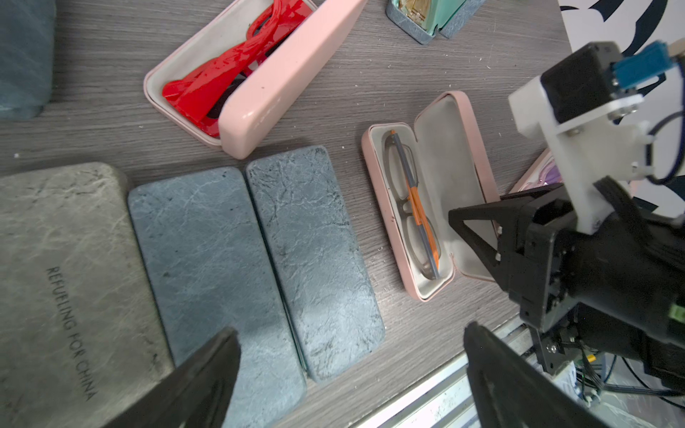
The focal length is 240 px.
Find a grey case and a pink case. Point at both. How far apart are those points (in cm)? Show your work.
Grey case: at (331, 305), depth ≈ 17.6 cm
Pink case: at (443, 141), depth ≈ 21.9 cm
Difference in the image plane ≈ 15.9 cm
Depth difference = 21.9 − 17.6 = 4.3 cm
Straight-line distance = √(difference in the image plane² + depth difference²) = √(15.9² + 4.3²) = 16.5 cm
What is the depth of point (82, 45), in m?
0.167
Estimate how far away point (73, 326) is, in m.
0.119
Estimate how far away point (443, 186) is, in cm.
23.0
